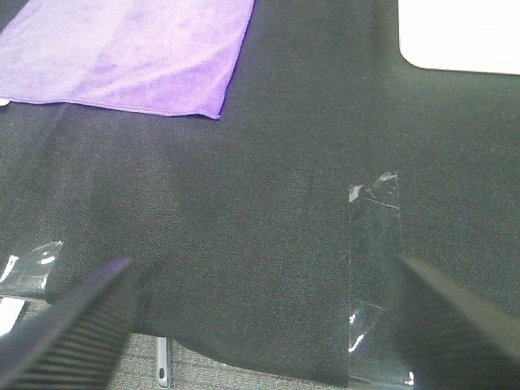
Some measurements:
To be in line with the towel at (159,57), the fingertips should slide 11 cm to the left.
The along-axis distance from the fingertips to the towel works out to 42 cm.
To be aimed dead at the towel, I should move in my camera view up.
